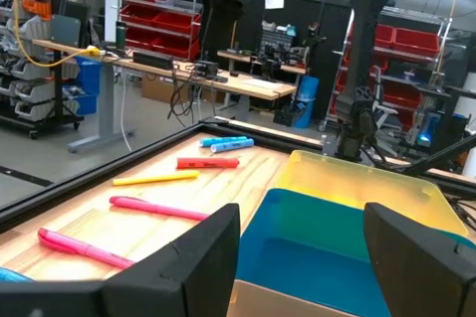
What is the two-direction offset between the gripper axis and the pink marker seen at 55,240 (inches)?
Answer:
It's 9.5 in left and 5.3 in down in the gripper's frame.
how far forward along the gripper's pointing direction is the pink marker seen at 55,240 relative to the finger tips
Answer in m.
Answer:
The pink marker seen at 55,240: 0.189 m.
